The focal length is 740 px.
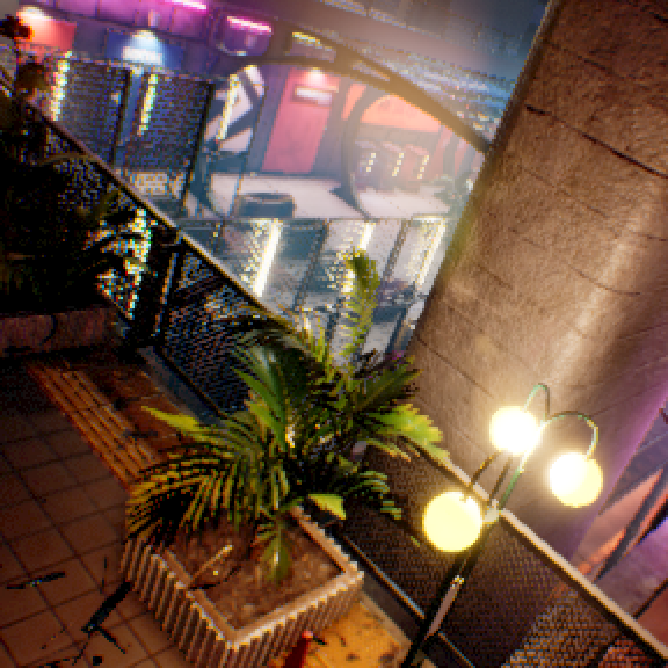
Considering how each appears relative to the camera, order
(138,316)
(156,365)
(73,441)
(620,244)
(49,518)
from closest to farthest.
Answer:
(620,244) → (49,518) → (73,441) → (138,316) → (156,365)

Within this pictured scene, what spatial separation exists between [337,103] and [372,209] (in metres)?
4.68

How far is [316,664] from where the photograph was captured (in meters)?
4.80

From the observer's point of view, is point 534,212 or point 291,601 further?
point 534,212

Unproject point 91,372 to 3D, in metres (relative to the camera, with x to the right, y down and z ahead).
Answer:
(-1.93, 0.31, 6.74)

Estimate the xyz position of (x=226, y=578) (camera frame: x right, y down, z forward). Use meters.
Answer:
(-0.58, 1.44, 4.62)

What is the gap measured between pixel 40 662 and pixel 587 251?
3.96m

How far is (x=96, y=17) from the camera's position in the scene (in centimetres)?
2397

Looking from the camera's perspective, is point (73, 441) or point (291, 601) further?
point (73, 441)

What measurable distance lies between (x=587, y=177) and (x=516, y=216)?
1.99ft

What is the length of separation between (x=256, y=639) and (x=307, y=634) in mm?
609

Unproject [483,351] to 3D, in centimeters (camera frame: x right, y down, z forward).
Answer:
(113, 13, 537)

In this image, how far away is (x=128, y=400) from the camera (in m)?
6.55

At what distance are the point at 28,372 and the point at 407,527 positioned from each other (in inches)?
149

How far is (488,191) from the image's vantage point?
16.9 feet

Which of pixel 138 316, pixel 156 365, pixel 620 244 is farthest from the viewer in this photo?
pixel 156 365

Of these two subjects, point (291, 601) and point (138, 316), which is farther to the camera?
point (138, 316)

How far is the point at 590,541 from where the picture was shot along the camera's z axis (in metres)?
16.9

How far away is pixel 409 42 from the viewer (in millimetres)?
32352

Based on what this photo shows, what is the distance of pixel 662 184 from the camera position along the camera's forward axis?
4.28 meters

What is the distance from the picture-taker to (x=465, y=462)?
18.5 ft

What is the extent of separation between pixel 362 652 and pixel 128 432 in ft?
8.26

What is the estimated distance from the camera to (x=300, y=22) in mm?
28402
